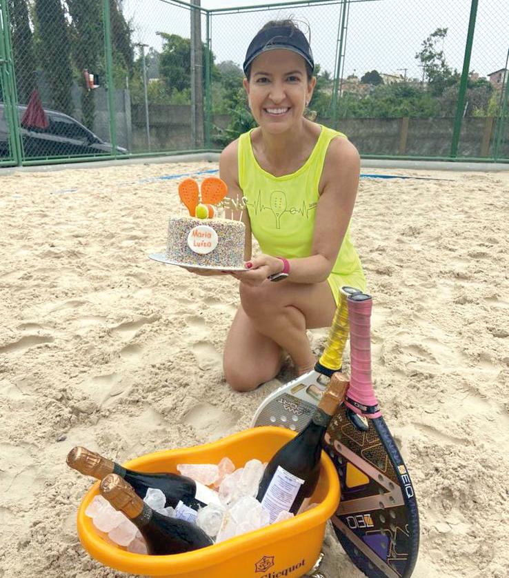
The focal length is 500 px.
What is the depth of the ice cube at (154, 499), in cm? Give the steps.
Edge pixels: (143, 498), (164, 507)
Actual span ≈ 5.5 cm
Apparent span = sqrt((164 - 143)^2 + (507 - 498)^2) = 23 px
Distance from the camera = focal length * actual span / apparent span = 500 * 5.5 / 23 = 119.6 cm
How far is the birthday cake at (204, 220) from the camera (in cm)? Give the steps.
Edge pixels: (209, 176), (209, 268)
Actual span ≈ 28.4 cm
Apparent span = 268 - 176 = 92 px
Distance from the camera = focal length * actual span / apparent span = 500 * 28.4 / 92 = 154.3 cm
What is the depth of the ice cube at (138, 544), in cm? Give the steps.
Edge pixels: (127, 547), (146, 547)
Actual span ≈ 4.5 cm
Apparent span = 146 - 127 = 19 px
Distance from the camera = focal length * actual span / apparent span = 500 * 4.5 / 19 = 118.4 cm
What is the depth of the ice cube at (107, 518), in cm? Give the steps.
Edge pixels: (100, 507), (120, 527)
Actual span ≈ 6.2 cm
Apparent span = sqrt((120 - 100)^2 + (527 - 507)^2) = 28 px
Distance from the camera = focal length * actual span / apparent span = 500 * 6.2 / 28 = 110.7 cm
